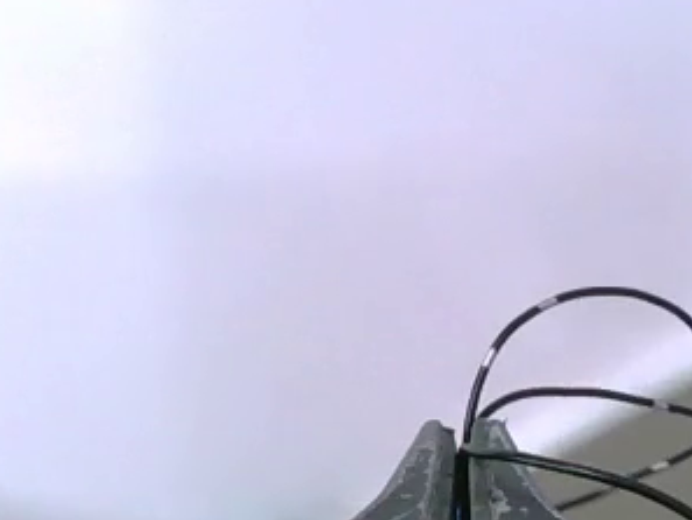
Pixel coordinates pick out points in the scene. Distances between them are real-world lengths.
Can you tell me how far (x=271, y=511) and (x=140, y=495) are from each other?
0.396 ft

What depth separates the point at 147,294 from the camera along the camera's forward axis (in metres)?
0.72

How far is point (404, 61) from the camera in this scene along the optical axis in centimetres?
58.6

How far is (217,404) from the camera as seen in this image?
79.3 cm

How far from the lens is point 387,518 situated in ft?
0.32

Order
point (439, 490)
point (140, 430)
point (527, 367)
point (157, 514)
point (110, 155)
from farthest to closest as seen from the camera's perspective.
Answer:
point (157, 514) > point (140, 430) > point (527, 367) > point (110, 155) > point (439, 490)

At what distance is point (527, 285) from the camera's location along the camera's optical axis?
69.6cm

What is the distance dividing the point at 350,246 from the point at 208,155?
0.12 meters

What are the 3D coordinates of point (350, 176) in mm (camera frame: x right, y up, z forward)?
(5, 57, 642)

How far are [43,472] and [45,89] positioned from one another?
15.49 inches

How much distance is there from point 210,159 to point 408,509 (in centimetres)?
55.5

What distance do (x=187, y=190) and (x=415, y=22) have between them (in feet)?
0.66

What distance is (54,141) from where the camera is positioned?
638 millimetres

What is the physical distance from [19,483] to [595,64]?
2.072 ft

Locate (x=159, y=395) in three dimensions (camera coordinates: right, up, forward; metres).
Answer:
(-0.153, -0.114, 0.789)

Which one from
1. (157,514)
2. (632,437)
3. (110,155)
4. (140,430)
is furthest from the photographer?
(157,514)

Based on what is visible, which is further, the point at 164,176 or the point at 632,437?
the point at 632,437

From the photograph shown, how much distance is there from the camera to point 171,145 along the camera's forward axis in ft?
2.08

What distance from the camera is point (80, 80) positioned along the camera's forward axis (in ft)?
2.00

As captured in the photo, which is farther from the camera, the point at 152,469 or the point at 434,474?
the point at 152,469

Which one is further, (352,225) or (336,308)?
(336,308)

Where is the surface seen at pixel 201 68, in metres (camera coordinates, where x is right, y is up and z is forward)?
(-0.088, 0.118, 0.598)

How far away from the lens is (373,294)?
2.328 feet
